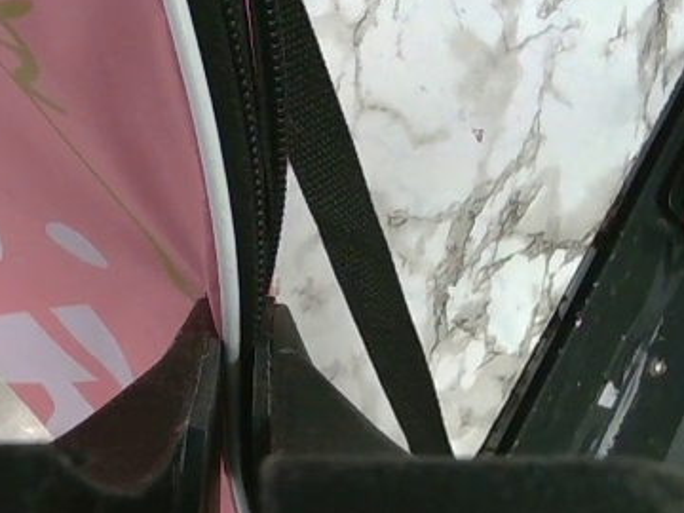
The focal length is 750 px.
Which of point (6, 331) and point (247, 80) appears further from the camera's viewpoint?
point (6, 331)

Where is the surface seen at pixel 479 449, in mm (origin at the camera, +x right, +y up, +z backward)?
(75, -105, -419)

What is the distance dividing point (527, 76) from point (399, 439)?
20.7 cm

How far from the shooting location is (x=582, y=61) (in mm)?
438

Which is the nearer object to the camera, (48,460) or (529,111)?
(48,460)

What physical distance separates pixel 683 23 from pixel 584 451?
27.7 centimetres

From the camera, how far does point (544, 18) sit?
419mm

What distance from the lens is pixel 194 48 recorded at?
97mm

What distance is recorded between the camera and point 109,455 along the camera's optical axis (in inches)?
2.94

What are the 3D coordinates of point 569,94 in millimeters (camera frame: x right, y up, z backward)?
(129, 93, -434)

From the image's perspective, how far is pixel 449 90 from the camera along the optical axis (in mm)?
386

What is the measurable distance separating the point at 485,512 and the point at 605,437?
1.553 feet

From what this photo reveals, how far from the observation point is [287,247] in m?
0.342

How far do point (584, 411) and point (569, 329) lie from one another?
5.2 cm

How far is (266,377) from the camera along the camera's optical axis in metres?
0.103

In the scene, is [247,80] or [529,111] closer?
[247,80]

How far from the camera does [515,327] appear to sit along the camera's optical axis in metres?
0.425
